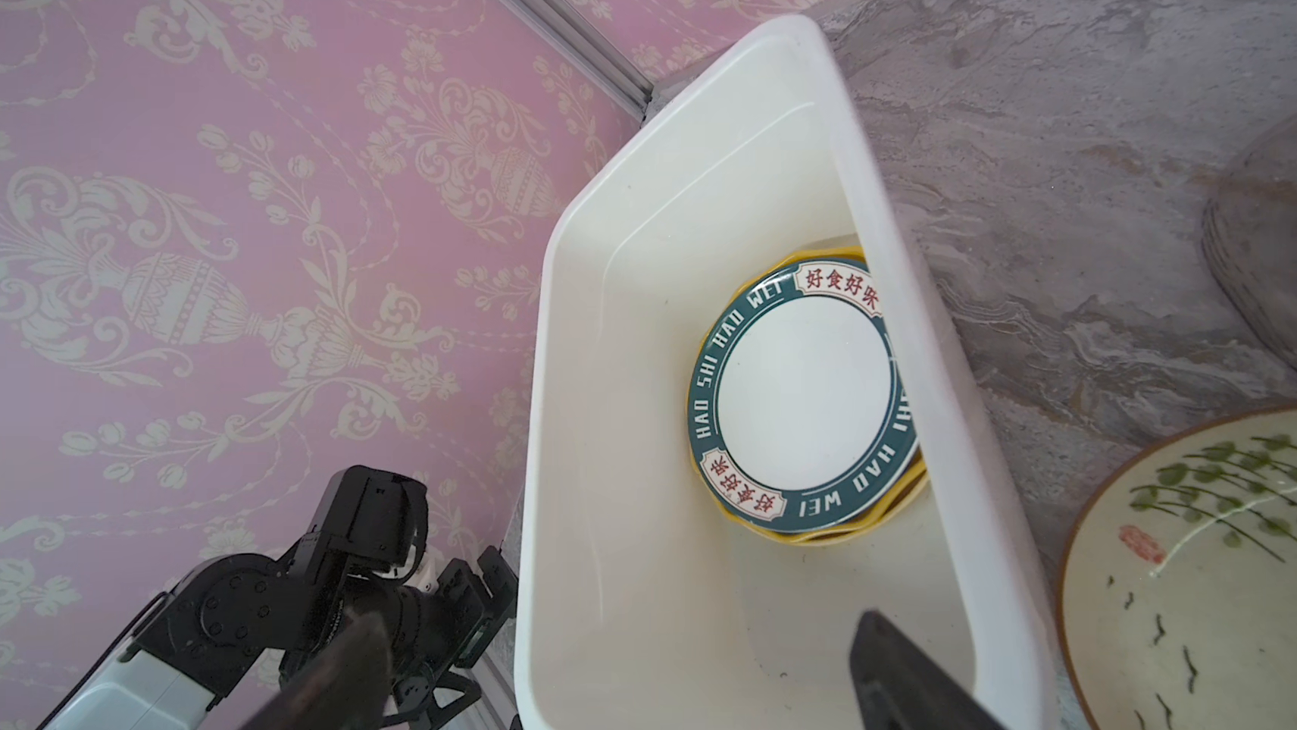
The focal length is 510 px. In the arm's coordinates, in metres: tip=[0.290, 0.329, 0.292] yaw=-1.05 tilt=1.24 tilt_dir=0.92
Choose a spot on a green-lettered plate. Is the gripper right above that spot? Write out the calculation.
Green-lettered plate: pixel (805, 396)
Spot straight below the gripper: (1034, 684)
Gap right in the image ≈ -0.064 m
Gap up in the image ≈ 0.162 m
Image right, in the arm's axes = (cos(yaw), sin(yaw)) = (cos(-1.05), sin(-1.05)) = (0.498, -0.867)
Image up, in the arm's axes = (-sin(yaw), cos(yaw)) = (0.867, 0.498)
Move = gap right * image right + gap up * image up = -0.064 * (0.498, -0.867) + 0.162 * (0.867, 0.498) = (0.109, 0.136) m
New position = tip + move = (0.290, 0.329) + (0.109, 0.136) = (0.399, 0.465) m
Distance to move = sqrt(0.109^2 + 0.136^2) = 0.174 m
Lined up (within 0.02 m)? 0.174 >= 0.02, so no
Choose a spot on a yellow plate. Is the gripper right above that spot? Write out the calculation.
Yellow plate: pixel (828, 538)
Spot straight below the gripper: (1034, 684)
Gap right in the image ≈ -0.071 m
Gap up in the image ≈ 0.074 m
Image right, in the arm's axes = (cos(yaw), sin(yaw)) = (cos(-1.05), sin(-1.05)) = (0.498, -0.867)
Image up, in the arm's axes = (-sin(yaw), cos(yaw)) = (0.867, 0.498)
Move = gap right * image right + gap up * image up = -0.071 * (0.498, -0.867) + 0.074 * (0.867, 0.498) = (0.029, 0.098) m
New position = tip + move = (0.290, 0.329) + (0.029, 0.098) = (0.319, 0.427) m
Distance to move = sqrt(0.029^2 + 0.098^2) = 0.102 m
Lined up (within 0.02 m)? 0.102 >= 0.02, so no
